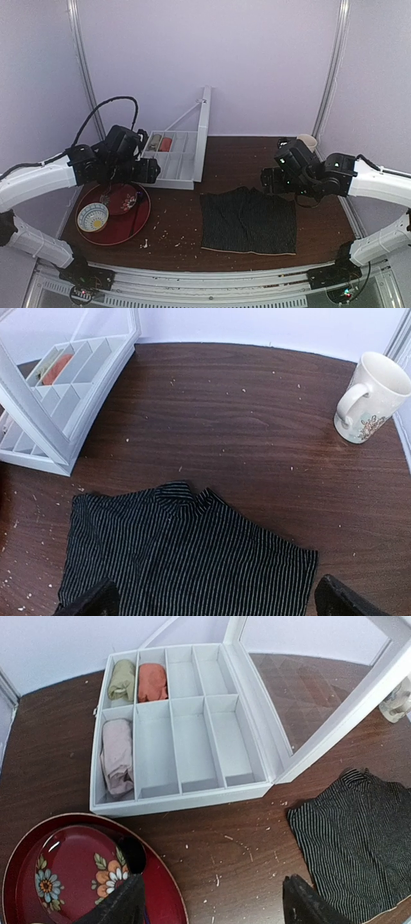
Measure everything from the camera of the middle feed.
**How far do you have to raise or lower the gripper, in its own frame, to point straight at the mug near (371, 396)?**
Offset is 7.8 cm up.

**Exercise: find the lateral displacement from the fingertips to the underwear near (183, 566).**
About 3.9 cm to the left.

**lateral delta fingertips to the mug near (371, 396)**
About 21.1 cm to the right.

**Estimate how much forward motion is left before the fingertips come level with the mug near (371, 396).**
Still 20.6 cm.

